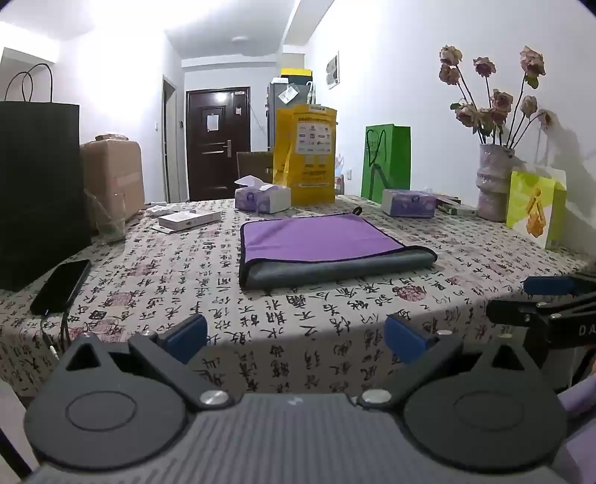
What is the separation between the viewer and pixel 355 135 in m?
2.02

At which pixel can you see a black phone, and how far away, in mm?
(61, 287), 295 mm

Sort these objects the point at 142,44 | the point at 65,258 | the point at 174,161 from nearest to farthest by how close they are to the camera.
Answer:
the point at 65,258, the point at 142,44, the point at 174,161

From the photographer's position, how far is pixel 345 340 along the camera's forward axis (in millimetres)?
263

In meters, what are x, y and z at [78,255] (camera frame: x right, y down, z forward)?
(-0.438, 0.014, 0.432)

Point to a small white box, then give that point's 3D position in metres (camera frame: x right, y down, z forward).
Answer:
(190,219), at (-0.242, -0.067, 0.598)

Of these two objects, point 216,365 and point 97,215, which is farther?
point 97,215

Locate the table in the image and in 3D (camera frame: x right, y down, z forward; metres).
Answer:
[335, 309], at (0.042, 0.066, 0.295)

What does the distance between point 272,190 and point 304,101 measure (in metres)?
2.85

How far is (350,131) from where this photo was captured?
211.7 centimetres

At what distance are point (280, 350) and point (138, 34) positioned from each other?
358.3 centimetres

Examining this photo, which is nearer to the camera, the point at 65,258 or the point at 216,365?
the point at 216,365

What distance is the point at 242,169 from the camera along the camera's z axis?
4.733 feet

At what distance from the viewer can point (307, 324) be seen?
0.27 metres

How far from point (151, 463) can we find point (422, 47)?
1.56m

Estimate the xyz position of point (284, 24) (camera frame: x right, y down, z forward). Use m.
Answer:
(-0.161, -2.972, 2.785)

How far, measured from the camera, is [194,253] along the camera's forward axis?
45.1 cm

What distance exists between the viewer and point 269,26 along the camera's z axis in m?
2.85

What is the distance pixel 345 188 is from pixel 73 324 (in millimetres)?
2301

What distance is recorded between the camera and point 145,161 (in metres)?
2.61

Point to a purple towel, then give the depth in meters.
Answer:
(320, 238), 0.512 meters
